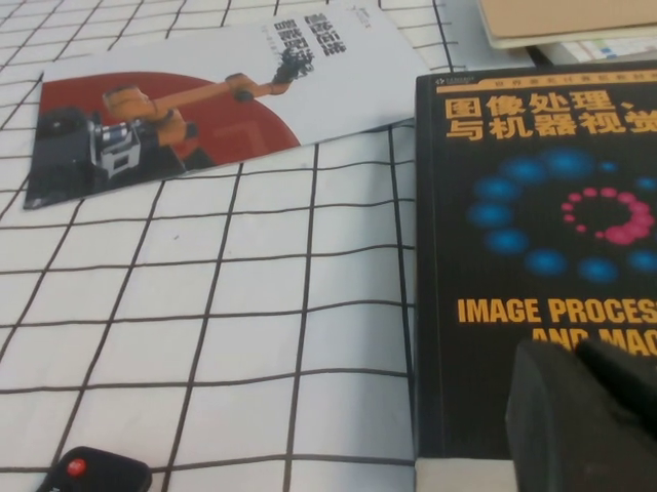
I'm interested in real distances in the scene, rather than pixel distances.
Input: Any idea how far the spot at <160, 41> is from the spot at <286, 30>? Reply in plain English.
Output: ~4.4 in
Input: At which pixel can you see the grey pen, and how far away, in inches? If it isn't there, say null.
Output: null
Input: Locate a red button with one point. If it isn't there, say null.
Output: <76, 467>
